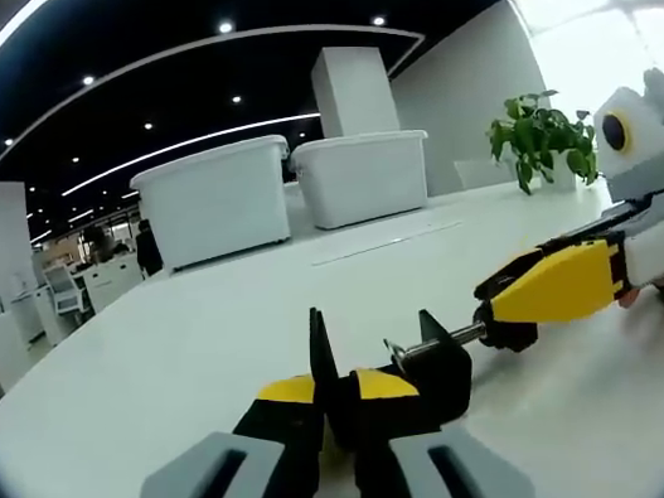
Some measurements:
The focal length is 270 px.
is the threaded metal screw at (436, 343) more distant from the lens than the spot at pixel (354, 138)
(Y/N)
N
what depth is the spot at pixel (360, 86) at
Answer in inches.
Around 105.5 inches.
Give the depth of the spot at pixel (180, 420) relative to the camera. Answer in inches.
Approximately 4.5 inches.
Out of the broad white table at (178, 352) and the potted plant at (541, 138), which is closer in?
That would be the broad white table.
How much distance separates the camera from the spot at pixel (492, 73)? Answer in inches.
Looks like 80.4 inches.
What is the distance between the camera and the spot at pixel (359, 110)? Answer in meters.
Estimated at 2.691 meters.
